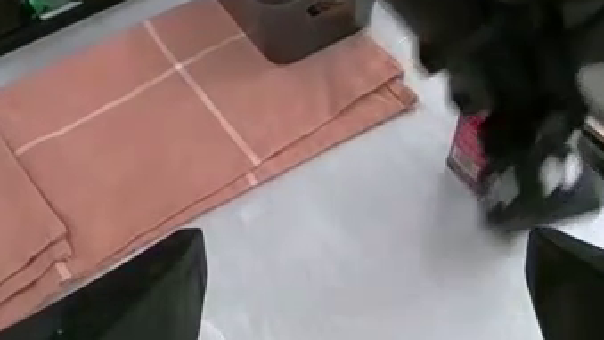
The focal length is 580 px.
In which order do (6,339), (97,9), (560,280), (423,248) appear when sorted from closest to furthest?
(6,339), (560,280), (423,248), (97,9)

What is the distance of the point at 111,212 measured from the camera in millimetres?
491

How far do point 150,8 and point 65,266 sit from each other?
1.013 feet

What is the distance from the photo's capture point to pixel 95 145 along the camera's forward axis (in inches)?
21.00

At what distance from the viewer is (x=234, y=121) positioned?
538 millimetres

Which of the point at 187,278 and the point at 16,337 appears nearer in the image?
the point at 16,337

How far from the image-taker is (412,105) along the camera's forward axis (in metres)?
0.541

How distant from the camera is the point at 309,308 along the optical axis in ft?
1.451

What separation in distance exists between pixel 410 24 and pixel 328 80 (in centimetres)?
30.3

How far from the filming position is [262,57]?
1.905 ft

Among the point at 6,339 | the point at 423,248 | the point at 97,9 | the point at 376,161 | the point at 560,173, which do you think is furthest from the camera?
the point at 97,9

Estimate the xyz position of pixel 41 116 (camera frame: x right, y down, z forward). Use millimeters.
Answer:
(-247, -51, 555)

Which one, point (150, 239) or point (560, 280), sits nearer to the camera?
point (560, 280)

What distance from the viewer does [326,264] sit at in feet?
1.514

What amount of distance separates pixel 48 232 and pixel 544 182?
0.381 metres

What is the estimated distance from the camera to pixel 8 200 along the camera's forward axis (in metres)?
0.500

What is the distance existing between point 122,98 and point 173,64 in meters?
0.062

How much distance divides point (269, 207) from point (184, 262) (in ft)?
1.312

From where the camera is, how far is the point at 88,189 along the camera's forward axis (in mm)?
505

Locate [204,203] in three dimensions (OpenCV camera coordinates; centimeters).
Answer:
(-8.2, 2.8, 49.3)

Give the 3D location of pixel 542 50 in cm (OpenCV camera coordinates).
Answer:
(10.7, -5.3, 25.3)

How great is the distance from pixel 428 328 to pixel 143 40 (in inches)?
15.77

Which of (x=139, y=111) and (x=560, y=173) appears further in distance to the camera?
(x=139, y=111)
